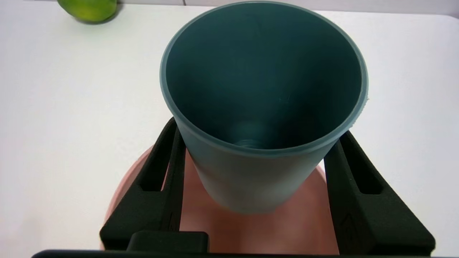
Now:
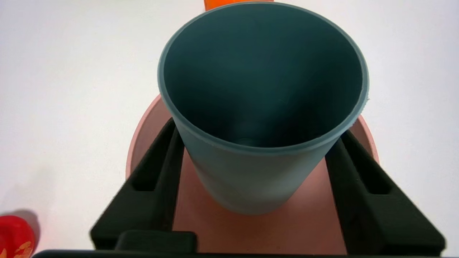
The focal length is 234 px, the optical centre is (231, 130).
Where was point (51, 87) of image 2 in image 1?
[44, 131]
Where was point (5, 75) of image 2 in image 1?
[0, 120]
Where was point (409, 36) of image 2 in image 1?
[386, 75]
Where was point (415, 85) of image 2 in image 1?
[393, 124]
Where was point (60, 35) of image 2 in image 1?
[54, 79]
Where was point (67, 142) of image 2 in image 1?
[58, 189]
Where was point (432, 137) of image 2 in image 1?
[410, 178]
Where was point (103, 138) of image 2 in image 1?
[93, 184]
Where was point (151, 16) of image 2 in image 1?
[142, 59]
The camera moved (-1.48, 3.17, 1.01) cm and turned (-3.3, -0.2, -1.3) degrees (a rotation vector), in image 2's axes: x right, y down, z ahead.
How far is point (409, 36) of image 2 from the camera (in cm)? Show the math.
Same point in image 1: (386, 75)
Lens distortion: small
With the camera's turn undone = (386, 75) rotated by (3.3, 0.2, 1.3) degrees = (391, 64)
Disparity in y = 64 - 36 = 28 px
Pixels from centre = 64 - 130 = -66 px
Depth = (focal length * move down - pixels from centre * move ahead) / disparity = (234 * 3.17 - (-66) * 1.01) / 28 = (741.78 - (-66.66)) / 28 = 808.44 / 28 = 28.9 cm
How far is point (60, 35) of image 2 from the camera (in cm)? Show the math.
Same point in image 1: (54, 79)
Lens distortion: small
With the camera's turn undone = (54, 79) rotated by (3.3, 0.2, 1.3) degrees = (54, 61)
Disparity in y = 61 - 35 = 26 px
Pixels from centre = 61 - 130 = -69 px
Depth = (focal length * move down - pixels from centre * move ahead) / disparity = (234 * 3.17 - (-69) * 1.01) / 26 = (741.78 - (-69.69)) / 26 = 811.47 / 26 = 31.2 cm
